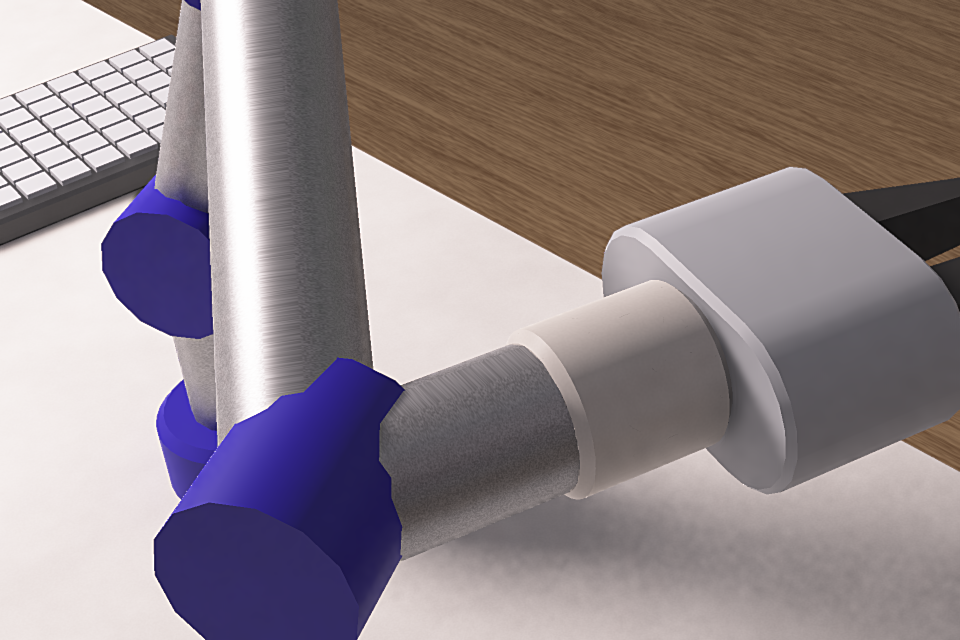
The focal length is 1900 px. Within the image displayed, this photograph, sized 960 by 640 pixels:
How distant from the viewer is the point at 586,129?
2817 mm

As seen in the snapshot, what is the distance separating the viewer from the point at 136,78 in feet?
3.437

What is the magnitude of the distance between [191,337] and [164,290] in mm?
21

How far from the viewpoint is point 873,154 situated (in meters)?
2.664

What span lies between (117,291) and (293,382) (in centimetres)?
23.7

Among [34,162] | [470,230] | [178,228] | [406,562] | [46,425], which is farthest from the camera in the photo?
[34,162]

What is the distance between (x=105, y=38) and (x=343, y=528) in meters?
0.738

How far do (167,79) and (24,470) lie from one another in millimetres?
315

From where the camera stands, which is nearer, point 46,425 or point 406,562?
point 406,562

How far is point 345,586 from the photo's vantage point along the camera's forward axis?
45.3 cm

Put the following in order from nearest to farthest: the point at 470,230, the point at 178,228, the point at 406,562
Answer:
1. the point at 178,228
2. the point at 406,562
3. the point at 470,230

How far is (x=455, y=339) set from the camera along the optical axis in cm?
83.7

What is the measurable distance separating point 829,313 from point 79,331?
1.529 ft

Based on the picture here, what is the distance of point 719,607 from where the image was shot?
681 mm

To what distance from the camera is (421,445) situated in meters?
0.479

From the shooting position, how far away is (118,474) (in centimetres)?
78.6

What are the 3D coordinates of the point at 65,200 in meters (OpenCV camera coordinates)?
(-0.209, -0.060, 0.957)

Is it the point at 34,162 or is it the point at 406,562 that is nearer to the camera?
the point at 406,562

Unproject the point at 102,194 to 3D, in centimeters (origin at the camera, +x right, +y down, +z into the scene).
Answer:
(-19.3, -6.4, 96.7)

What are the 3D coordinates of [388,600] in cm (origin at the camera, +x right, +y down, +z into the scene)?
(-3.4, 10.4, 70.4)

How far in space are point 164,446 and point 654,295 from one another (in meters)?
0.296

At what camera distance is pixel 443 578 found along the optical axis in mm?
711

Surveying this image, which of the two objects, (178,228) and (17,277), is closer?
(178,228)
